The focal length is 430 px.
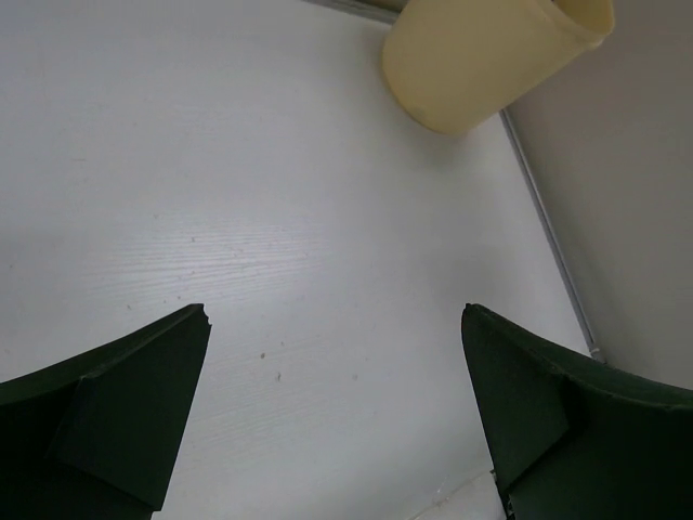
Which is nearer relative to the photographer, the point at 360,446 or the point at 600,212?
the point at 360,446

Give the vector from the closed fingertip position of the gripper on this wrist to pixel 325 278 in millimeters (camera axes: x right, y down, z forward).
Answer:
(-22, -2, 339)

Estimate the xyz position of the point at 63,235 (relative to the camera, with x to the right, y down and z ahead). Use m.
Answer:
(-0.249, -0.027, 0.364)

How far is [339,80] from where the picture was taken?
60.5cm

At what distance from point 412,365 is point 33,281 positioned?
0.391m

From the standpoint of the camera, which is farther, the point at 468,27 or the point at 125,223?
the point at 468,27

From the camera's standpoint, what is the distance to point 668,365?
0.696 meters

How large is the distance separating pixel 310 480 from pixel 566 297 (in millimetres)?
551

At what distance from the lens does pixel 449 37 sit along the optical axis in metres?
0.546

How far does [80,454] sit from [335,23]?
2.280 feet

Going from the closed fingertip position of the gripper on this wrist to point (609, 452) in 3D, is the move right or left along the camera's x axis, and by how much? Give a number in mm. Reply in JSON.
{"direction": "right", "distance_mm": 46}

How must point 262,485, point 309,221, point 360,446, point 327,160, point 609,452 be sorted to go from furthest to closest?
1. point 327,160
2. point 309,221
3. point 360,446
4. point 262,485
5. point 609,452

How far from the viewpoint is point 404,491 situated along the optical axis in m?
0.454

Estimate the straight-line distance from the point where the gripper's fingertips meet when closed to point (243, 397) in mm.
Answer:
289

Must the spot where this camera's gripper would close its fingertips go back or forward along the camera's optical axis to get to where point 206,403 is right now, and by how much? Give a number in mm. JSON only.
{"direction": "forward", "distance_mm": 232}

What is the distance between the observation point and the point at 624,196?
71.0 cm

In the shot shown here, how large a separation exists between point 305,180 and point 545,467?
0.465 meters

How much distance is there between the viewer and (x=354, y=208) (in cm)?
54.5

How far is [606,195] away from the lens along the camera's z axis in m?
0.732

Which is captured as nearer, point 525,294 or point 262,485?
point 262,485

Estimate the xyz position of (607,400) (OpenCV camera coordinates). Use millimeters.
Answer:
(40, 21, 65)

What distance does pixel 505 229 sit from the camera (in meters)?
0.700

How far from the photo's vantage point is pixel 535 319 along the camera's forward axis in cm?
66.7

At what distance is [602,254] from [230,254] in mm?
658

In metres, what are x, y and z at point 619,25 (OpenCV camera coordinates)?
(0.436, -0.388, 0.677)

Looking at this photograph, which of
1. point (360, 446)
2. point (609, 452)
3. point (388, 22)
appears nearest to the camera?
point (609, 452)

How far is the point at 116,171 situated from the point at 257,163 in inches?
5.83
